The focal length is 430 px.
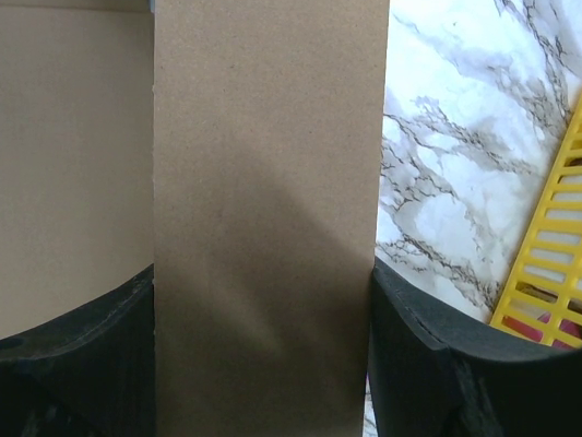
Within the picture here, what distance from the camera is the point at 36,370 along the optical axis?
61 mm

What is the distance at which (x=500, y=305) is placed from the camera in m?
0.346

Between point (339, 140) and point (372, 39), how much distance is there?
1.08 inches

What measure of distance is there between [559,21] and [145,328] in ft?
1.284

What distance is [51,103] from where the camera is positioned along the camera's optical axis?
0.249 m

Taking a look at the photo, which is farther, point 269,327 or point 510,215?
point 510,215

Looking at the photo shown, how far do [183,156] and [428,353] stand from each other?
0.072 metres

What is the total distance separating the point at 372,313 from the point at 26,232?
228 mm

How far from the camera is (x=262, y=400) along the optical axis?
0.393 feet

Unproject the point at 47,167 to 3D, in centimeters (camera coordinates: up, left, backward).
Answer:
(3.1, 14.7, -25.3)

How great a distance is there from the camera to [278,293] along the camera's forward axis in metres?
0.116

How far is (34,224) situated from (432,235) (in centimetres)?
27.7

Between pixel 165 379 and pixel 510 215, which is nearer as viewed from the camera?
pixel 165 379

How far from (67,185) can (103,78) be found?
0.069 m

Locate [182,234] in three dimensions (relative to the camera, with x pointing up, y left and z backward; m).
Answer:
(-0.004, 0.028, -0.110)

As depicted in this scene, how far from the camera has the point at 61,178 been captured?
256 mm

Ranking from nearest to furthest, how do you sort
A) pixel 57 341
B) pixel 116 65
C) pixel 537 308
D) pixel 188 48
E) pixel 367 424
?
1. pixel 57 341
2. pixel 188 48
3. pixel 116 65
4. pixel 537 308
5. pixel 367 424

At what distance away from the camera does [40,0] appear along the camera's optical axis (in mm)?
240

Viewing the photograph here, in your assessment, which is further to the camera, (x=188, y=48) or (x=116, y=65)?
(x=116, y=65)

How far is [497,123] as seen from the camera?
1.106ft

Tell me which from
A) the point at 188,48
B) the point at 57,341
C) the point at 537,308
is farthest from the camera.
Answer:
the point at 537,308

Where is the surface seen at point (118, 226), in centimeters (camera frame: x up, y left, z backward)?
(-0.5, 10.9, -26.9)

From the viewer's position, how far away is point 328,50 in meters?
0.109
